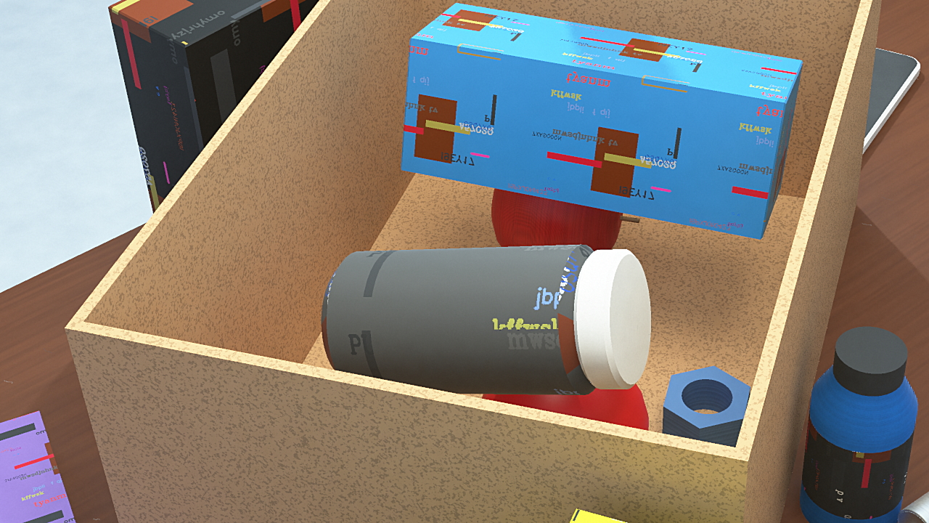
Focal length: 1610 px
<question>What distance is the jar at (x=490, y=319) from the camera at in mm? No need to be exact. Number only.</question>
<answer>649</answer>
<question>Check which of the point at (x=490, y=449) and the bottle at (x=859, y=432) is farther from the camera.</question>
<answer>bottle at (x=859, y=432)</answer>
<question>the depth at the box at (x=600, y=117) in mm? No need to be exact. Number only.</question>
<answer>756</answer>
<question>How far is the nut at (x=705, y=396) from where the picture was taken in mm? No need to be exact. Number only.</question>
<answer>789</answer>
<question>I'm wondering how far the point at (x=205, y=274) is from the nut at (x=705, y=396). In mm, please. No need to be exact. Number only.</question>
<answer>253</answer>
<question>Depth-wise, which is further back, the point at (x=95, y=200) or the point at (x=205, y=274)?</question>
<answer>point at (x=95, y=200)</answer>
<question>Estimate the true distance between the point at (x=788, y=43) and the box at (x=600, y=117). In mm, please. No need to be exact. Number only.</question>
<answer>163</answer>
<question>Tell me the distance from the viewpoint to the point at (x=788, y=43). In mm, please. No need to be exact. Number only.</question>
<answer>864</answer>
